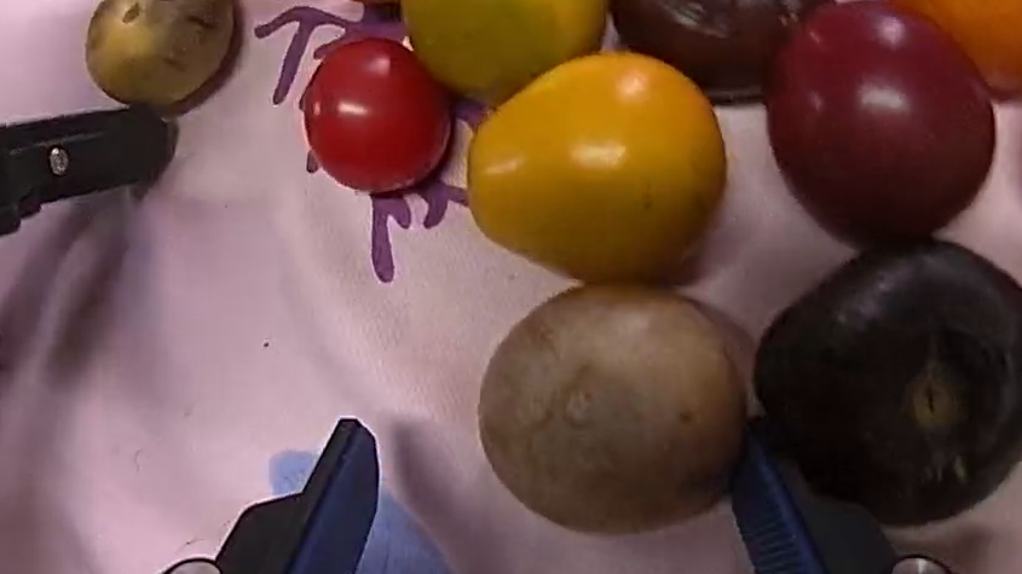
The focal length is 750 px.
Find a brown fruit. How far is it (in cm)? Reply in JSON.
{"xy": [612, 410], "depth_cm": 10.0}
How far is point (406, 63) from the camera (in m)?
0.137
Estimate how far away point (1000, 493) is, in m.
0.108
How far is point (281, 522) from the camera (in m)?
0.087
